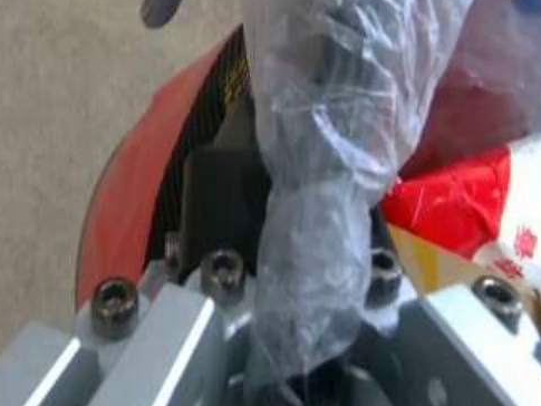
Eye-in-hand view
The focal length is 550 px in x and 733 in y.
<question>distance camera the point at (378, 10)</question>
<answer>Roughly 0.088 m</answer>
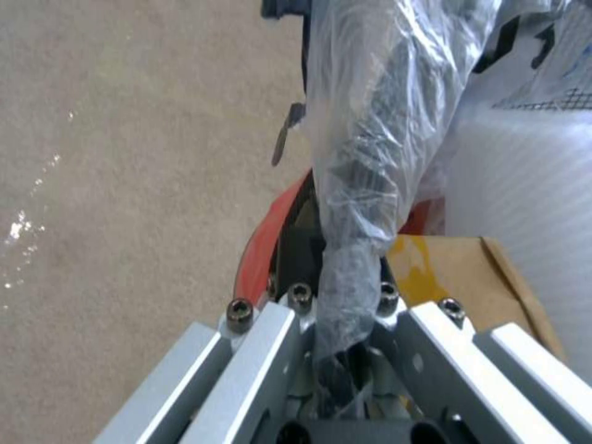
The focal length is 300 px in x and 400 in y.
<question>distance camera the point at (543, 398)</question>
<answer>Roughly 0.065 m</answer>
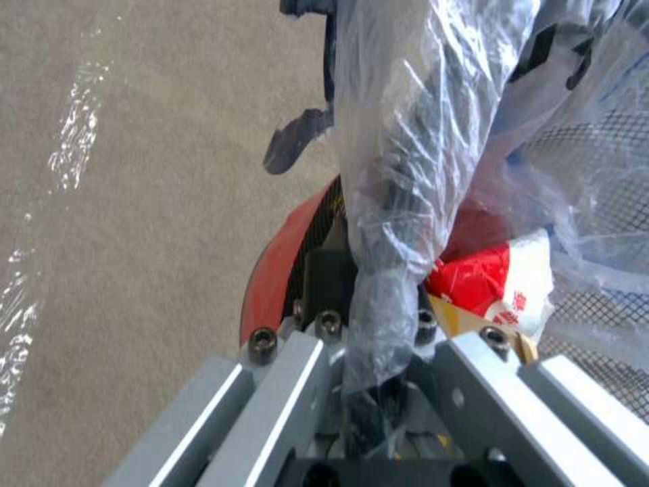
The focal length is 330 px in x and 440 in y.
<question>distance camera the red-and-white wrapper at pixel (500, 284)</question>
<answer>Roughly 0.140 m</answer>
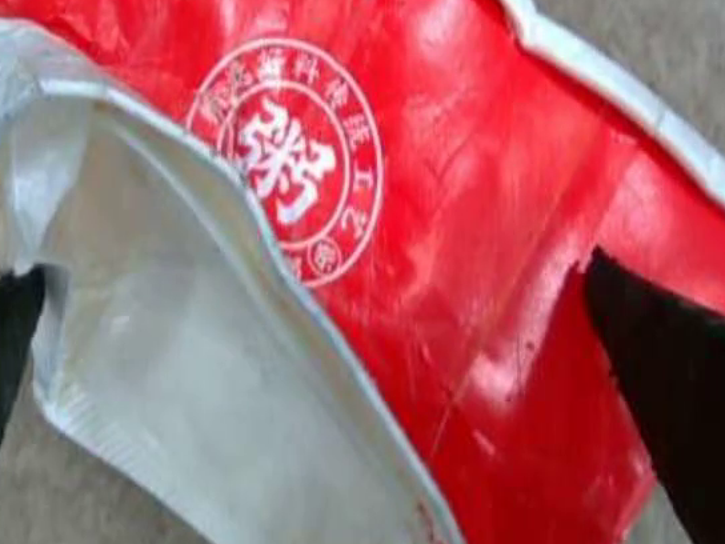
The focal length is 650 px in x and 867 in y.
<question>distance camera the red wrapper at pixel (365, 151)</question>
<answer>Roughly 0.114 m</answer>
